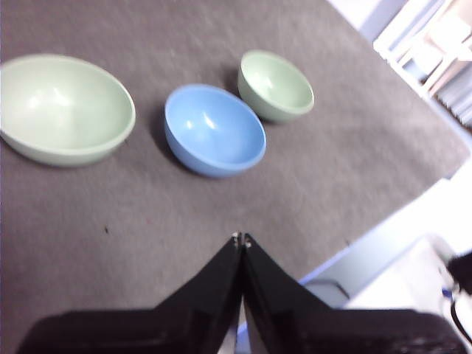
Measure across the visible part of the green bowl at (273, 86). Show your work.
True size ≈ 13.3 cm
Edge pixels: (242, 56), (300, 114)
Apparent size = √((300 - 242)² + (114 - 56)²) = 82 px
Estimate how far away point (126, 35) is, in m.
0.536
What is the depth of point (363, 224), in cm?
52.3
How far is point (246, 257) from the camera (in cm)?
10.9
